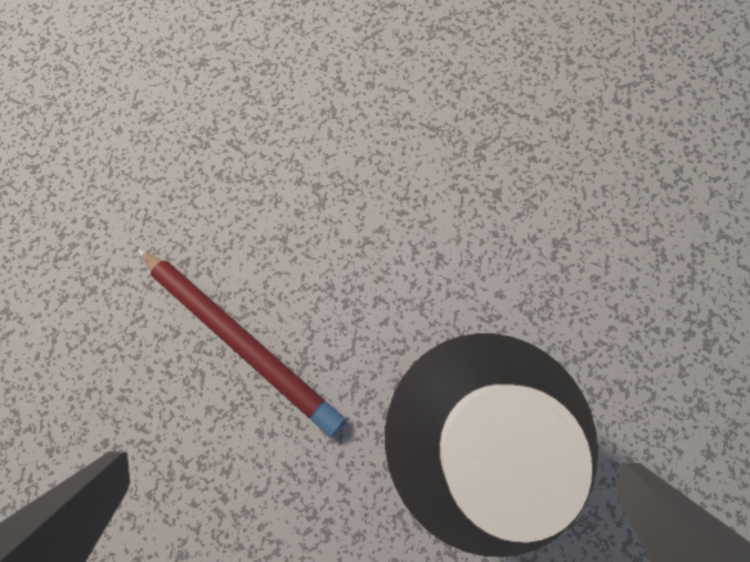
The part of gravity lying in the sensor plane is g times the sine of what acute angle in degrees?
12°
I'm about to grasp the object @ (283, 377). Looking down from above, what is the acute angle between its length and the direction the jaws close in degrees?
38°
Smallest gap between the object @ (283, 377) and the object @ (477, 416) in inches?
0.8 inches
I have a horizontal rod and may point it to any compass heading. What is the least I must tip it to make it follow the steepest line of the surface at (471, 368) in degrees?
56°
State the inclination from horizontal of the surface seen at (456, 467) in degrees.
0°
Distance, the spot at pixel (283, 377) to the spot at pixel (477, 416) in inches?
5.1 inches
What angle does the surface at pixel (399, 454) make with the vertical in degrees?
34°
